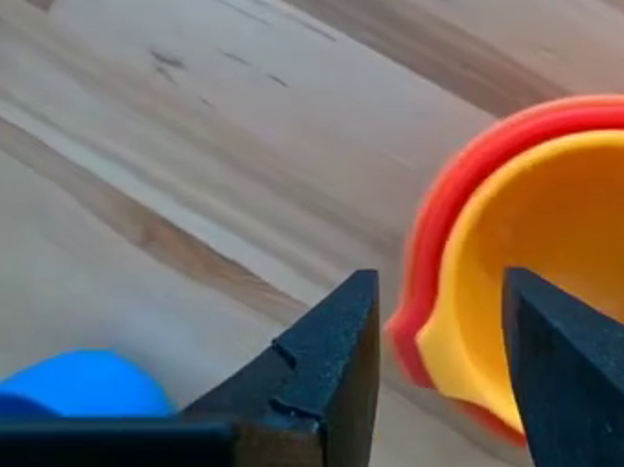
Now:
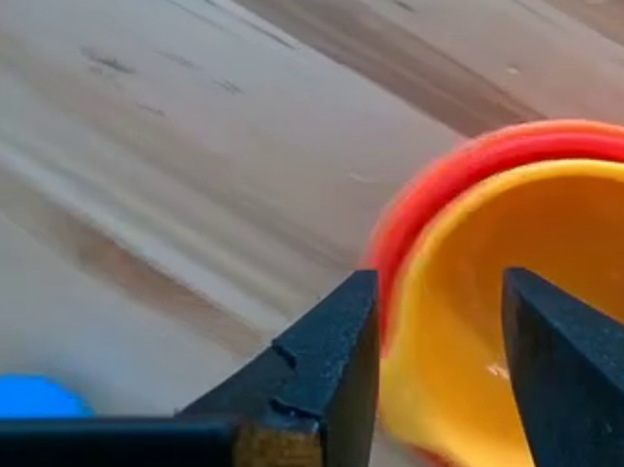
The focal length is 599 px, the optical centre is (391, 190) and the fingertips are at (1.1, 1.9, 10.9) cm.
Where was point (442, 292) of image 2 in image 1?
[480, 257]
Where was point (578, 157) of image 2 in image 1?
[607, 129]
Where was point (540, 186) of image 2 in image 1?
[571, 158]
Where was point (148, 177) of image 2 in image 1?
[204, 165]
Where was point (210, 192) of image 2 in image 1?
[261, 177]
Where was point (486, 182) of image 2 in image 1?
[521, 157]
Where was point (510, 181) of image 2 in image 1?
[543, 154]
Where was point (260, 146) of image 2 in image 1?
[306, 133]
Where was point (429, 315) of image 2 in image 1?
[467, 284]
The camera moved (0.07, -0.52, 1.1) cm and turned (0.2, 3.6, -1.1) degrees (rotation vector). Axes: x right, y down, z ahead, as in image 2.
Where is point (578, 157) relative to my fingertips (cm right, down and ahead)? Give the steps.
Same point in image 1: (607, 129)
Lens distortion: small
Without the rotation = (607, 129) rotated by (-0.2, -3.6, 1.1) degrees = (566, 136)
Disparity in y = 136 - 157 = -21 px
Pixels from centre = 136 - 190 = -54 px
Depth = (focal length * move down - pixels from centre * move ahead) / disparity = (599 * (-0.52) - (-54) * 1.1) / (-21) = (-311.48 - (-59.4)) / (-21) = -252.08 / (-21) = 12.0 cm
Right of the camera = (x - centre x) * depth / focal length = (578 - 391) * 12.0 / 599 = 3.7 cm
Down from the camera = (y - centre y) * depth / focal length = (157 - 190) * 12.0 / 599 = -0.7 cm
From the fingertips = (right, down, depth) - fingertips = (3.7, -0.7, 12.0) - (1.1, 1.9, 10.9) = (2.6, -2.6, 1.1) cm
Would closing now pinch that exact spot? no
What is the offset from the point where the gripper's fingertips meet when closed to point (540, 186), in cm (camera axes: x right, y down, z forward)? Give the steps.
Same point in image 1: (571, 158)
Lens distortion: small
Without the rotation = (571, 158) rotated by (-0.2, -3.6, 1.1) degrees = (531, 164)
Disparity in y = 164 - 186 = -22 px
Pixels from centre = 164 - 190 = -26 px
Depth = (focal length * move down - pixels from centre * move ahead) / disparity = (599 * (-0.52) - (-26) * 1.1) / (-22) = (-311.48 - (-28.6)) / (-22) = -282.88 / (-22) = 12.9 cm
Right of the camera = (x - centre x) * depth / focal length = (540 - 391) * 12.9 / 599 = 3.2 cm
Down from the camera = (y - centre y) * depth / focal length = (186 - 190) * 12.9 / 599 = -0.1 cm
From the fingertips = (right, down, depth) - fingertips = (3.2, -0.1, 12.9) - (1.1, 1.9, 10.9) = (2.1, -2.0, 2.0) cm
Would closing now pinch that exact spot? no
